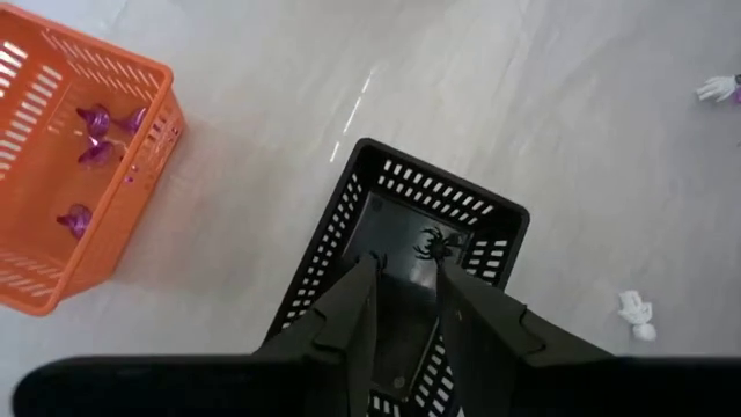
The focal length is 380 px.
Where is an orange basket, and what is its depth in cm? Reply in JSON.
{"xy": [70, 174], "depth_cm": 25.7}
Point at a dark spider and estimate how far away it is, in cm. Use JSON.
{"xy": [438, 242], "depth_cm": 26.6}
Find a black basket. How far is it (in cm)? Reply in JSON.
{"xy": [394, 232], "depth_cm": 26.6}
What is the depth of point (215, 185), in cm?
26.6
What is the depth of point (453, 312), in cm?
8.9
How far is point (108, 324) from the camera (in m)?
0.25
